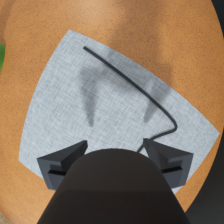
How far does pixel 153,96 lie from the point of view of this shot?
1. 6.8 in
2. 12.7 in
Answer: 1. 6.8 in
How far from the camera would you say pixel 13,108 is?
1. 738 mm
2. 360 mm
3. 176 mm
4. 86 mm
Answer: 3. 176 mm
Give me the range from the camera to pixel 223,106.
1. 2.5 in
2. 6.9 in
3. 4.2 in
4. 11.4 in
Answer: 2. 6.9 in
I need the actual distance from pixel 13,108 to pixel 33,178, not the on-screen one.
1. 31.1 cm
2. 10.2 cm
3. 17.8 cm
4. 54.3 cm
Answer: 3. 17.8 cm
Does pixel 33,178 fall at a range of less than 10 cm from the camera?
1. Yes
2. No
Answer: 2. No
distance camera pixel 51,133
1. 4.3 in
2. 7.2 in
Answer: 2. 7.2 in
